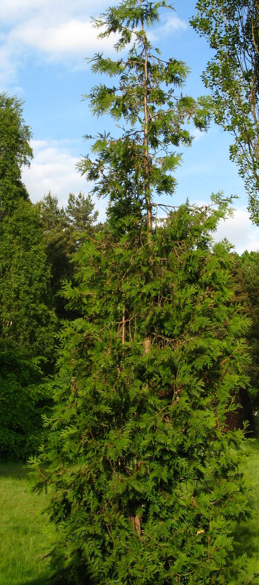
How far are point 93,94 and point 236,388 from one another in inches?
145

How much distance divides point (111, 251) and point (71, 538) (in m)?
2.85

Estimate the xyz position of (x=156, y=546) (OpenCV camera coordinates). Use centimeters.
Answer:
(25, 233, 506)

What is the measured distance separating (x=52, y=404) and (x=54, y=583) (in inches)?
382

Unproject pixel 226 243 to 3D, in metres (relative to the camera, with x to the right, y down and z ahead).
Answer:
(1.03, -0.53, 5.73)

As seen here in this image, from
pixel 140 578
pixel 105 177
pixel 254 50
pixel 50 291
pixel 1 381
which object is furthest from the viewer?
pixel 50 291

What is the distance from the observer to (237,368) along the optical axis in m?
5.62

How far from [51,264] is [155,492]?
1760cm

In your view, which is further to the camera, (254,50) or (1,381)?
(1,381)

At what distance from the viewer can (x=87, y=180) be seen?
20.2ft

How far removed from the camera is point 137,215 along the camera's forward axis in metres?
6.10

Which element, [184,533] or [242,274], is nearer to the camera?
[184,533]

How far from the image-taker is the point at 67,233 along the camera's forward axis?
108 ft

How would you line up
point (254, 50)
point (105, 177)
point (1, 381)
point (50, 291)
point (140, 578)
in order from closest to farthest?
point (140, 578) < point (105, 177) < point (254, 50) < point (1, 381) < point (50, 291)

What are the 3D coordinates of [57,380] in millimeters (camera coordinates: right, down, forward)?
(-1007, 1229, 7639)

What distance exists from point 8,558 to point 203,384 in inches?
129

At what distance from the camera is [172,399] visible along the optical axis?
5395mm

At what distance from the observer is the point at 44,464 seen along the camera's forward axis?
1376cm

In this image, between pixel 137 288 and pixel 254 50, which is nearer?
pixel 137 288

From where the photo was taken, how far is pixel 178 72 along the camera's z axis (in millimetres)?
6129

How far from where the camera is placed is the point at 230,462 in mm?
5205

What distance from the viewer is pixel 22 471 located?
13.0 m

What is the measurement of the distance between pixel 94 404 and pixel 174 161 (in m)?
2.75
